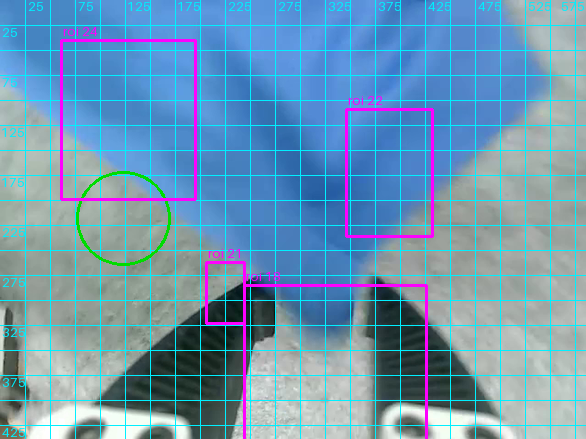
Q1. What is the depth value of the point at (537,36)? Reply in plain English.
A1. Roughly 167 millimeters from the viewpoint.

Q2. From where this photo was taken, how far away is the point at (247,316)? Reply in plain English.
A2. It's about 112 millimeters away.

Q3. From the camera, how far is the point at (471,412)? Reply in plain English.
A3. About 78 millimeters.

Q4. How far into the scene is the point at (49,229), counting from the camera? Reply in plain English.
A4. It's 193 millimeters away.

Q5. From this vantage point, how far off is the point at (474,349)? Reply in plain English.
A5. It's about 237 millimeters away.

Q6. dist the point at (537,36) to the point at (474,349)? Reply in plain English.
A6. Around 163 millimeters.

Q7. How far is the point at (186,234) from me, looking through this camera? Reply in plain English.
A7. That's 197 millimeters.

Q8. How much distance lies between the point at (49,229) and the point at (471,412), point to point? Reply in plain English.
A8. Just about 188 millimeters.

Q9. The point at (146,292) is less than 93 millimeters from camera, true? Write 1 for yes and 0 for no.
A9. 0

